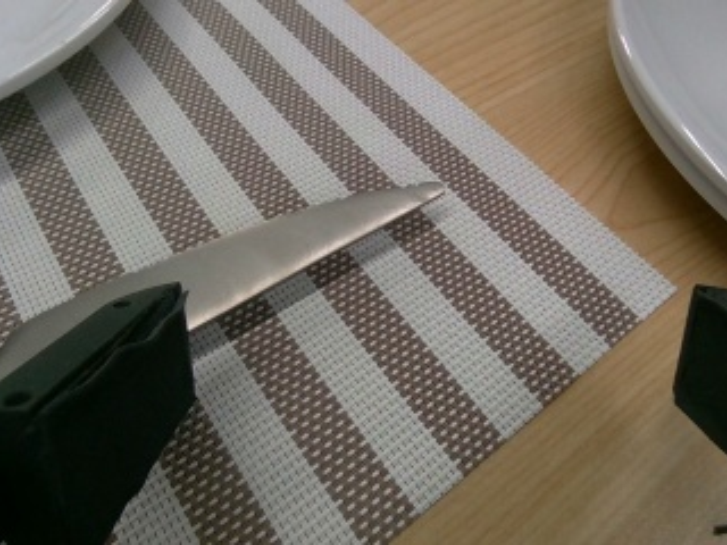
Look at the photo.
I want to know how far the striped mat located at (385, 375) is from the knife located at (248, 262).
3.9 cm
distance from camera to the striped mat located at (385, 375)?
10.5 cm
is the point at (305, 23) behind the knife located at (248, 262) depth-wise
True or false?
True
